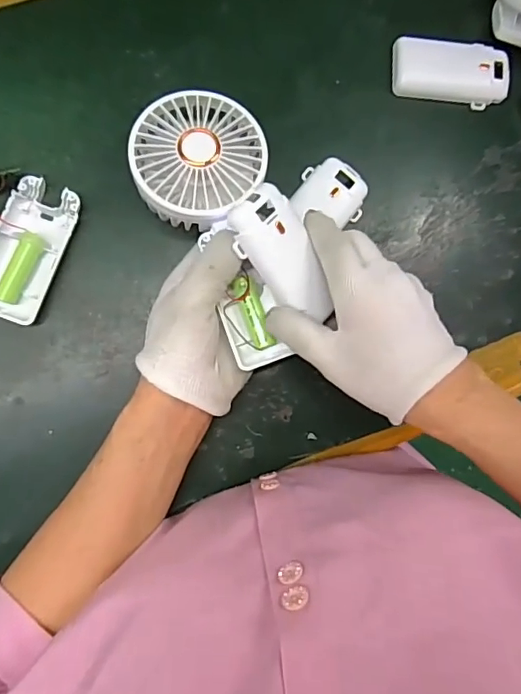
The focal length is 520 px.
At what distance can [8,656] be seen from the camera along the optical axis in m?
0.285

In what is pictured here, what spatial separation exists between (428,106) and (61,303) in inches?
12.50

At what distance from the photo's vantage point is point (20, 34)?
351 millimetres

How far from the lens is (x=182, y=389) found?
30.9 cm

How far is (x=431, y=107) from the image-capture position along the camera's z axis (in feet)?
1.319

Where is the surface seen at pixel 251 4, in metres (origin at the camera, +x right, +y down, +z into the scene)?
(-0.006, -0.255, 0.376)

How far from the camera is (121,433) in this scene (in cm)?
31.6

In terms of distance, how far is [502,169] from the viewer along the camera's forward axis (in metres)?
0.407

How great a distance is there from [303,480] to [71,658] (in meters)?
0.157

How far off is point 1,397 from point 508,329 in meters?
0.377

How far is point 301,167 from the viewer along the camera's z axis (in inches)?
15.05

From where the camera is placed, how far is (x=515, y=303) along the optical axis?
405 millimetres

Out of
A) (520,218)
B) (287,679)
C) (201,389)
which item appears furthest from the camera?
(520,218)

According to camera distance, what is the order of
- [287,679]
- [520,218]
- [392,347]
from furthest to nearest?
[520,218]
[392,347]
[287,679]

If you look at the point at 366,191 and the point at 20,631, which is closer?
the point at 20,631

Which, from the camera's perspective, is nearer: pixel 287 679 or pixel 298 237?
pixel 287 679

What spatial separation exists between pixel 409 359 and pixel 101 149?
25.9 centimetres

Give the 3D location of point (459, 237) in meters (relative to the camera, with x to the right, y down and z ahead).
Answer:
(0.156, -0.086, 0.400)

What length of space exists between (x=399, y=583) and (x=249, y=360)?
0.516 feet

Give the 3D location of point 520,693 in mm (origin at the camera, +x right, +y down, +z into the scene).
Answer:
(102, 136, 208)

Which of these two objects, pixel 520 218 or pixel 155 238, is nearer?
pixel 155 238

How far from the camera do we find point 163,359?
30.5 centimetres

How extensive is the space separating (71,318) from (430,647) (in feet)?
0.935
